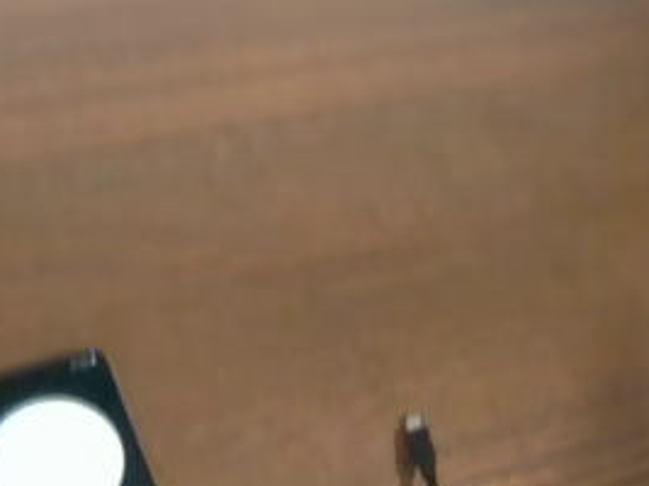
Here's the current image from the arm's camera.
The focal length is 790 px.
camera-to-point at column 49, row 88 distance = 459 millimetres
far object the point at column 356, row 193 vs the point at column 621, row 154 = The point at column 621, row 154
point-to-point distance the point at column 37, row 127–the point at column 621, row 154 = 370 millimetres
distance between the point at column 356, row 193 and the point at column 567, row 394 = 160 millimetres
